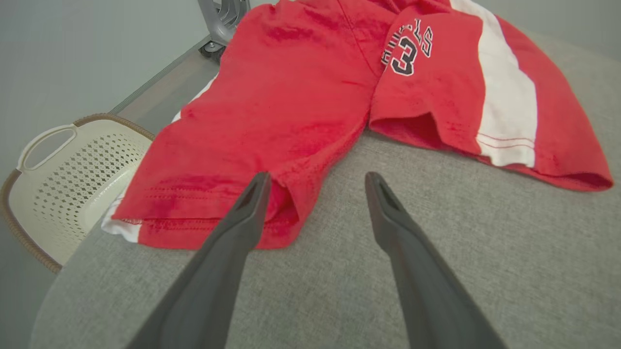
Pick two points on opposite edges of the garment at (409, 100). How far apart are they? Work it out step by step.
True span ≈ 30.0 cm
Edges: (150, 147), (562, 73)
Apparent span = sqrt((562 - 150)^2 + (147 - 73)^2) = 419 px
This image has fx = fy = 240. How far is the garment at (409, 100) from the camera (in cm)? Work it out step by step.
Distance = focal length * true span / apparent span = 240 * 30.0 / 419 = 17.2 cm
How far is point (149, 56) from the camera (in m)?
0.56
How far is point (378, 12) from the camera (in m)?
0.20
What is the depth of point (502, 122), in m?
0.14
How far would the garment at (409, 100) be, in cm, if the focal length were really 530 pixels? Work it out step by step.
Distance = focal length * true span / apparent span = 530 * 30.0 / 419 = 37.9 cm
